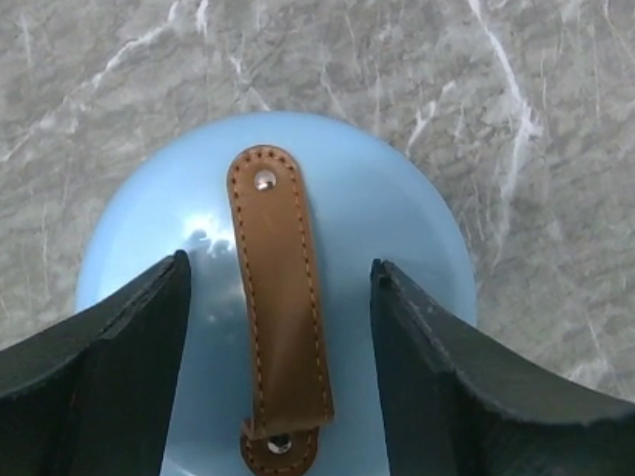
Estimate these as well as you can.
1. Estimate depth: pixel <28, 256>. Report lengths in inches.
12.4in
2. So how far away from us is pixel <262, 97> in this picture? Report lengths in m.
0.317m
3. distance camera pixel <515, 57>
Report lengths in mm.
319mm
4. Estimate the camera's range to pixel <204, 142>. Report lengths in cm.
16.0cm
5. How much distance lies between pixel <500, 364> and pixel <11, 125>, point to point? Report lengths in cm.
30.6cm
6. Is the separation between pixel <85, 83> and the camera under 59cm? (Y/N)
Y
